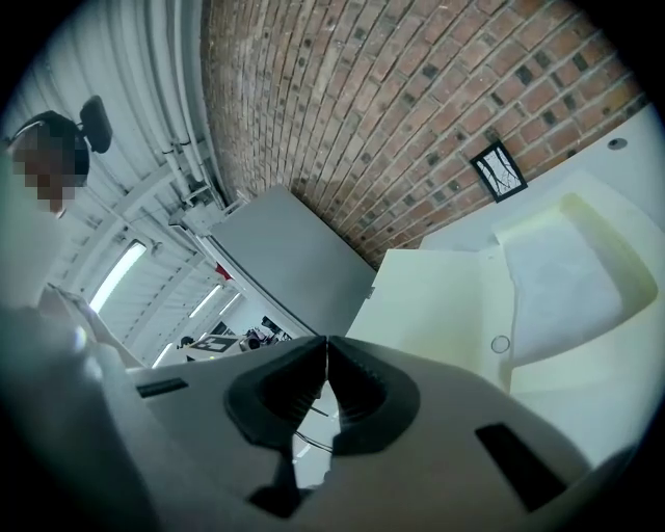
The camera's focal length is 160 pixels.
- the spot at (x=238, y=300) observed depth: 4.039 m.
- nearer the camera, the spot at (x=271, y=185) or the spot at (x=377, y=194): The spot at (x=377, y=194).
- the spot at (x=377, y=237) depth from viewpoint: 0.816 m.
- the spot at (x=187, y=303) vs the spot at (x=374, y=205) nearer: The spot at (x=374, y=205).
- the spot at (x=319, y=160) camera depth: 0.676 m.
